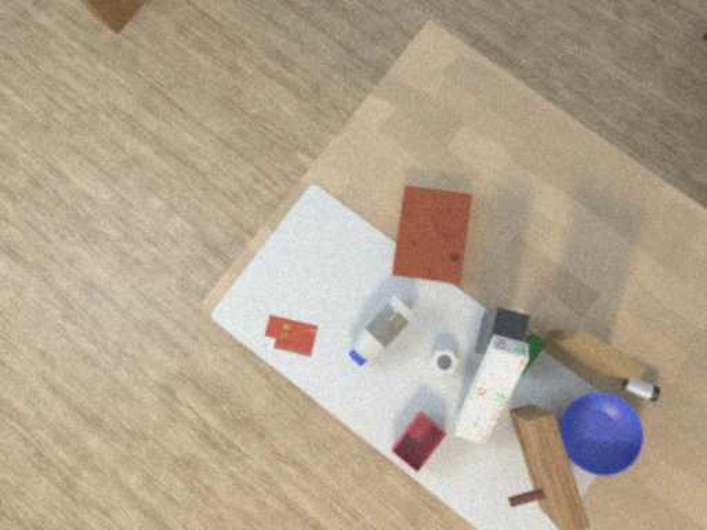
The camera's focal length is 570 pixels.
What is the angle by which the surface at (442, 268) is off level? 0°
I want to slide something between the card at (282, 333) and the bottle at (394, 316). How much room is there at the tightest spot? 0.064 metres
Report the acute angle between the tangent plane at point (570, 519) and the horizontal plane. 0°
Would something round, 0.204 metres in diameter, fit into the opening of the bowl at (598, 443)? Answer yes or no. no
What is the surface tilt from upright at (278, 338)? 90°
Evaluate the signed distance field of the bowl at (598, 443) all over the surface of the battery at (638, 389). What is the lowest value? 0.021 metres
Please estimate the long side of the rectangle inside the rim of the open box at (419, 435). 0.072 metres
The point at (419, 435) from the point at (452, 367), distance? 0.123 metres
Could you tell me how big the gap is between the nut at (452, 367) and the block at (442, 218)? 0.109 metres
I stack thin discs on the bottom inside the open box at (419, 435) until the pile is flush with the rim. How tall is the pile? 0.031 metres
